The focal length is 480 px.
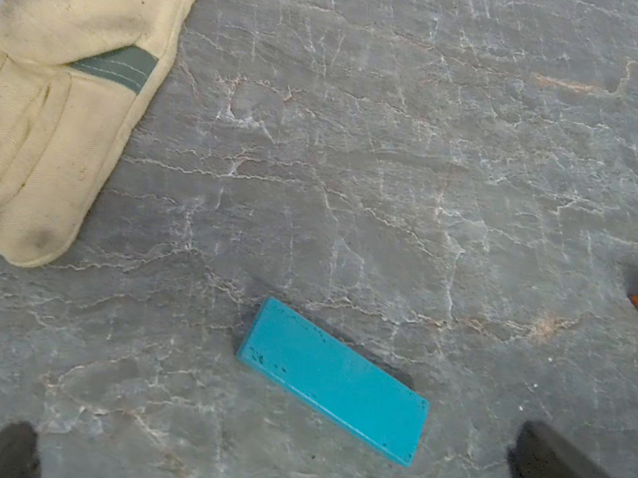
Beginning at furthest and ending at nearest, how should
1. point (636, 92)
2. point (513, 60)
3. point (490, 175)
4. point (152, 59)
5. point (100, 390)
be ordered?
point (636, 92), point (513, 60), point (490, 175), point (152, 59), point (100, 390)

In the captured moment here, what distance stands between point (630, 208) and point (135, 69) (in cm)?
33.5

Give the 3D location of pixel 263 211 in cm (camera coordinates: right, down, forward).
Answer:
(-3.0, -1.4, 25.5)

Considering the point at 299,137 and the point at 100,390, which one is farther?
the point at 299,137

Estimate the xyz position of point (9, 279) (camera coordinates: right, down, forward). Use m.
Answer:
(-0.136, 0.017, 0.202)

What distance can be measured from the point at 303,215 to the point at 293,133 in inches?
1.81

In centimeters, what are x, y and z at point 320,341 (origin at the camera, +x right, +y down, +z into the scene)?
(-0.1, 4.4, 23.4)

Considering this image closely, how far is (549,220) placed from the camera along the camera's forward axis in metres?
0.327

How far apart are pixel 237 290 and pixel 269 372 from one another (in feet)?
0.132

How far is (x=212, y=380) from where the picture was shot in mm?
226

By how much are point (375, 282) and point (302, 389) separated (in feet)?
0.231

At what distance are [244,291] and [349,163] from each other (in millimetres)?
94

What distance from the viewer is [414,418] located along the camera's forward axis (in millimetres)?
243

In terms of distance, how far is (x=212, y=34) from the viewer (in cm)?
27.0

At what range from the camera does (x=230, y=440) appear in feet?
0.734

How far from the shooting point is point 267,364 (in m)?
0.223

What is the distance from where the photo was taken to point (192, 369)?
224mm

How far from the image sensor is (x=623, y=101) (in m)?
0.388

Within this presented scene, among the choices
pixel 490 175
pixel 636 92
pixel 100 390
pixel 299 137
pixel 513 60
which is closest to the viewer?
pixel 100 390

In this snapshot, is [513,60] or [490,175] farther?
[513,60]

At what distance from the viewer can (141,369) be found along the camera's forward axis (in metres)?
0.215

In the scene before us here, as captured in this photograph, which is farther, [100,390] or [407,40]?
[407,40]

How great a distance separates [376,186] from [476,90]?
110mm
